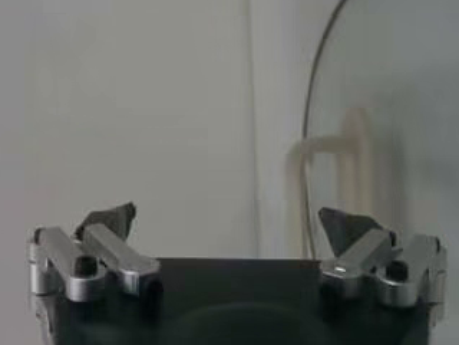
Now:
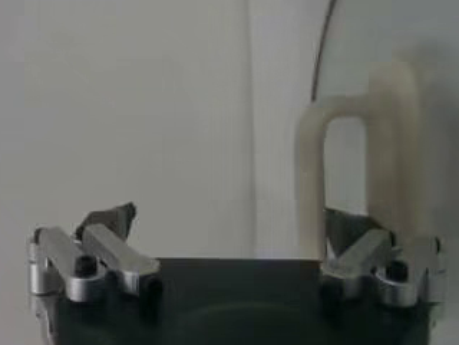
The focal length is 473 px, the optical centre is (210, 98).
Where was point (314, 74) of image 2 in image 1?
[306, 107]
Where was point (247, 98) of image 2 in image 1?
[251, 124]
